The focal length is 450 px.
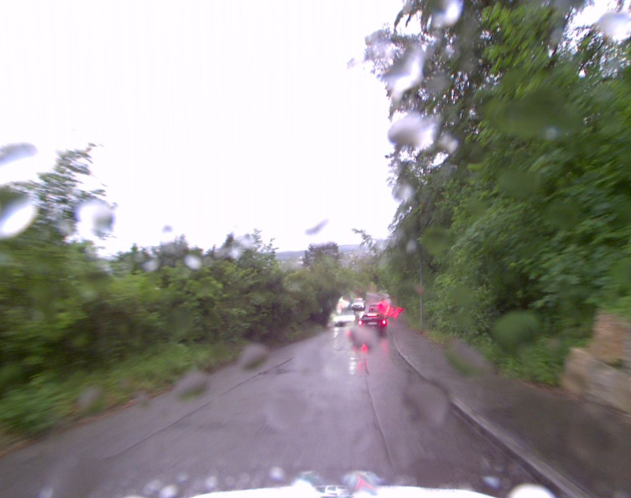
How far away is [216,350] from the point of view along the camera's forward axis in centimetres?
1206

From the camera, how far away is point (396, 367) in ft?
38.0

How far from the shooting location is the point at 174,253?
700 inches

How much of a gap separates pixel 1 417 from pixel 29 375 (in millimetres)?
1647

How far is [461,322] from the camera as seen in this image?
584 inches

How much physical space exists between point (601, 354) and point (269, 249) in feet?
50.8

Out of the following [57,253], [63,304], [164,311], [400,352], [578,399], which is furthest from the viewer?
[400,352]

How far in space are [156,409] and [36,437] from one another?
183 centimetres

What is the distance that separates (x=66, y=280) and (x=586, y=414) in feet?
30.6

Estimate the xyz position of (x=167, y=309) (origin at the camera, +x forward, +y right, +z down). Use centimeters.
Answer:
(1239, -406, 171)

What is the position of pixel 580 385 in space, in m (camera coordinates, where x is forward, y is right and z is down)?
(6.29, 3.94, 2.00)

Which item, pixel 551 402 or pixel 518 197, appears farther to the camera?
pixel 518 197

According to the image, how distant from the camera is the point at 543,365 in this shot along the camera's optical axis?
25.1ft

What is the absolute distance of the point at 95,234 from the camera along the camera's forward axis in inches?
414

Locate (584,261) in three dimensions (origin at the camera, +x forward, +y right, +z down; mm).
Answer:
(8028, 4885, 255)

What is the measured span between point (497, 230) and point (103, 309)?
27.9 ft

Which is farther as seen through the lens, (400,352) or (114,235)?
(400,352)

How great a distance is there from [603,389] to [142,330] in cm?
897

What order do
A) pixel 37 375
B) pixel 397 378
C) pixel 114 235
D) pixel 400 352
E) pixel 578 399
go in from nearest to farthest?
pixel 578 399, pixel 37 375, pixel 397 378, pixel 114 235, pixel 400 352

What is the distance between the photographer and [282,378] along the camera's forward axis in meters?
9.97

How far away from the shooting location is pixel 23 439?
5.14 m

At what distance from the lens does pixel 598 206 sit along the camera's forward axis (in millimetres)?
7642

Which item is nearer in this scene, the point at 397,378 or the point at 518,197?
the point at 518,197
